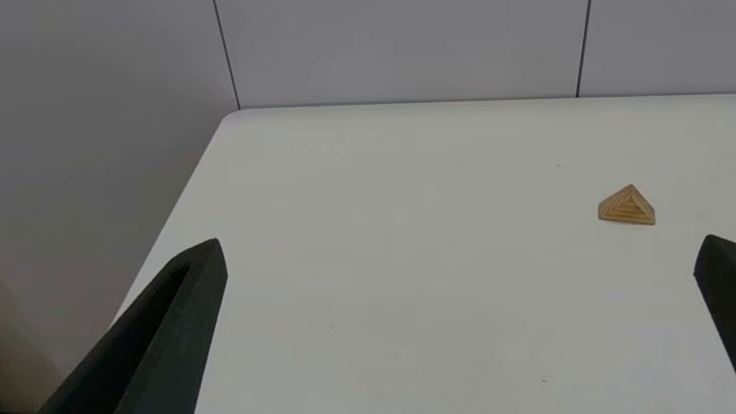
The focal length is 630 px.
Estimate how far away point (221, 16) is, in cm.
66.1
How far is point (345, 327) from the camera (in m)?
0.45
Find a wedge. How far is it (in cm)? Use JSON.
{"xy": [628, 206], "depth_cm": 53.8}
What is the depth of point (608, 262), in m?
0.50
